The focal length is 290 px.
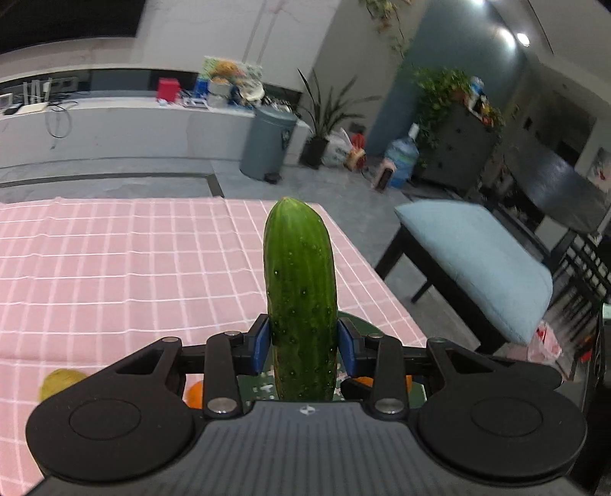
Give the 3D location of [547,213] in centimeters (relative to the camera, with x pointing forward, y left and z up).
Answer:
(62.7, -72.9, 12.5)

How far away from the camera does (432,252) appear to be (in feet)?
1.948

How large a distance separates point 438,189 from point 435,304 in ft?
6.308

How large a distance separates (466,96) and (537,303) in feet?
8.145

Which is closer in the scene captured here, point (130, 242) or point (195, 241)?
point (130, 242)

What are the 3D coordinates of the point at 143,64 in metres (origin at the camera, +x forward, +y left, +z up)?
(1.180, 0.952, 1.106)

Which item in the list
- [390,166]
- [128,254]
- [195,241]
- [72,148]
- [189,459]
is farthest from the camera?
[390,166]

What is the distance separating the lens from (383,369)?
78 mm

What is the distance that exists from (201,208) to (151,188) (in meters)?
0.919

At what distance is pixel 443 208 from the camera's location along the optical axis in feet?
2.169

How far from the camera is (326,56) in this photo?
162.8cm

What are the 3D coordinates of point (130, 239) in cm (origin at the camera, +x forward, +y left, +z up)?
(38.3, 27.5, 2.4)

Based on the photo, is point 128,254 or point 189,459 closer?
point 189,459

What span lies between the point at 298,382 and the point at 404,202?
7.175 ft

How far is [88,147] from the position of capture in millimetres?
1128

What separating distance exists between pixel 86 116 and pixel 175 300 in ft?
4.664

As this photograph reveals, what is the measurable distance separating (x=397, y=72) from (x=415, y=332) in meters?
2.252

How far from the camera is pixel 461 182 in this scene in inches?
111.68

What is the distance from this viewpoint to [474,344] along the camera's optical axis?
110.0 cm

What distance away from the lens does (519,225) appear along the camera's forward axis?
0.739 m

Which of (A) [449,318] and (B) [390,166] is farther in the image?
(B) [390,166]

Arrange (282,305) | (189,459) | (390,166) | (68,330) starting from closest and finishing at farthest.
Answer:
(189,459) → (282,305) → (68,330) → (390,166)

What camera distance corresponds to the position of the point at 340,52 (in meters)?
1.636
